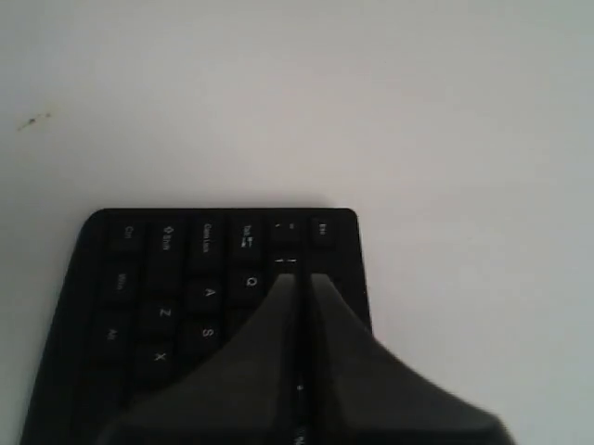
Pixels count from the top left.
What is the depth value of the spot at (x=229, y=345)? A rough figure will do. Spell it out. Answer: eight centimetres
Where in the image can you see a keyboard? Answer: (x=168, y=279)
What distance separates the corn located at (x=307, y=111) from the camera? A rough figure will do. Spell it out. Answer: not visible
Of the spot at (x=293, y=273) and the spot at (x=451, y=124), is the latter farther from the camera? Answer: yep
